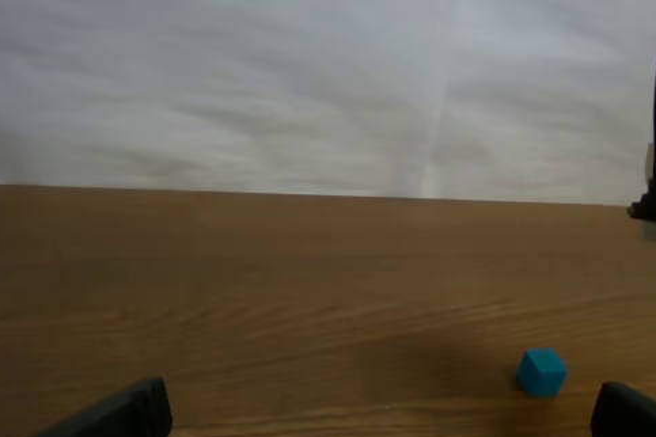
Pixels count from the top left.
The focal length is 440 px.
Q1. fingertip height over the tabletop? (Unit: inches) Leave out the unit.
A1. 7.2

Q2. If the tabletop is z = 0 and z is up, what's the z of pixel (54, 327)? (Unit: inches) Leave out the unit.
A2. 0.0

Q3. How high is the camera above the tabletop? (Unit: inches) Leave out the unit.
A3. 10.3

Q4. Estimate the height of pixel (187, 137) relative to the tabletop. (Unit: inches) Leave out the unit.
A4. 2.9

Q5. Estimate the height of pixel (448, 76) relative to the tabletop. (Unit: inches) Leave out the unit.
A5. 7.2

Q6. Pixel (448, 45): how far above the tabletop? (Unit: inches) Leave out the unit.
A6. 8.7

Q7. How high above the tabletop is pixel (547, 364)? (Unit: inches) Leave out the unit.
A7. 0.9

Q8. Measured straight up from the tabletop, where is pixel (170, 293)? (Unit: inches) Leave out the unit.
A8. 0.0

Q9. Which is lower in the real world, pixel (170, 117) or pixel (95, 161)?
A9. pixel (95, 161)

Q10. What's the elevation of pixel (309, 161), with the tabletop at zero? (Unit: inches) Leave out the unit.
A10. 1.9

